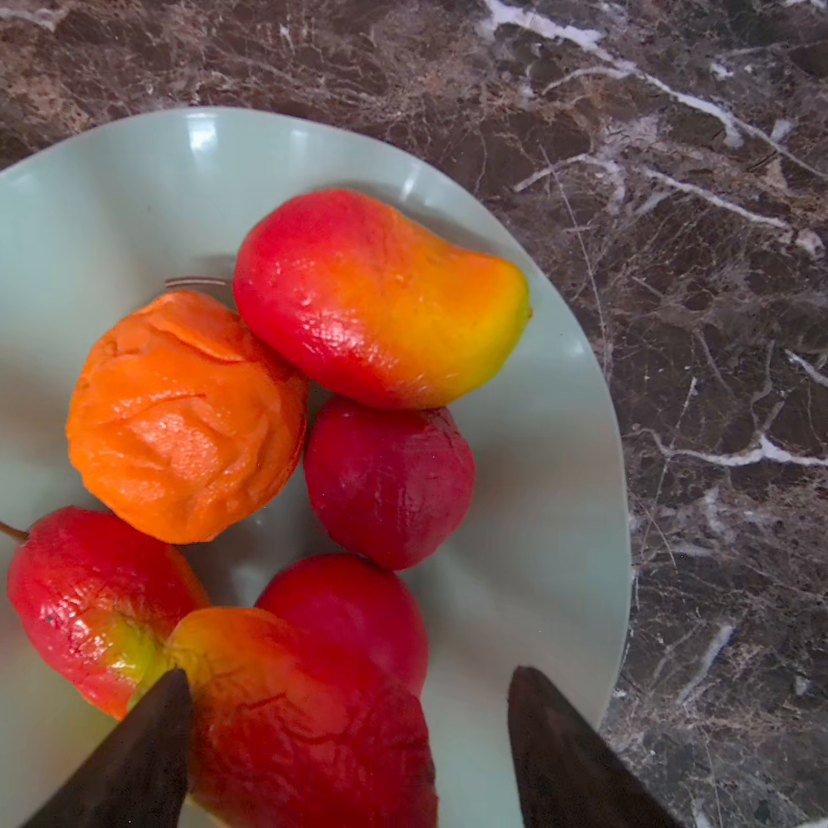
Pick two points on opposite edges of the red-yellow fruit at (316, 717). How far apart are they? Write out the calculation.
Actual size ≈ 4.5 cm
Endpoints: (193, 717), (424, 717)
Apparent size = 424 - 193 = 231 px
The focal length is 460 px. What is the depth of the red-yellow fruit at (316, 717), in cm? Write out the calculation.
Depth = focal length × actual size / apparent size = 460 × 4.5 / 231 = 9.0 cm
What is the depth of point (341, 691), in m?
0.09
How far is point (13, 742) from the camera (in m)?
0.13
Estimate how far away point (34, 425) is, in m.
0.15
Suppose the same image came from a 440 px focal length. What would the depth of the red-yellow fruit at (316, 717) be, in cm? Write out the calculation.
Depth = focal length × actual size / apparent size = 440 × 4.5 / 231 = 8.6 cm
